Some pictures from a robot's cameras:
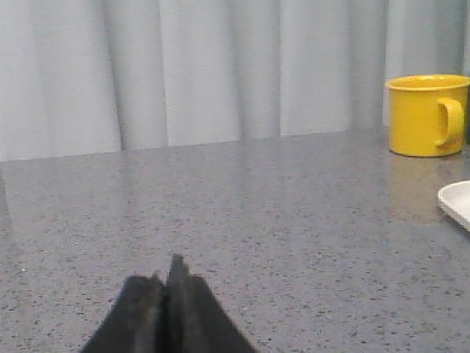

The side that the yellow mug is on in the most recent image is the right.
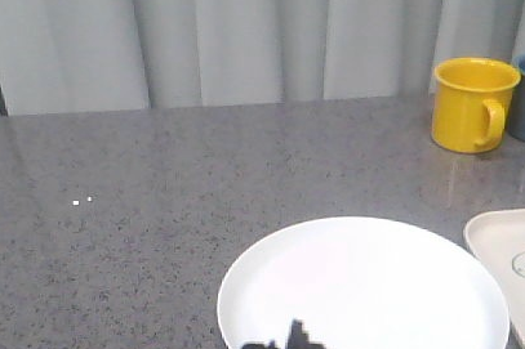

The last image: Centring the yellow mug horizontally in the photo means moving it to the left.
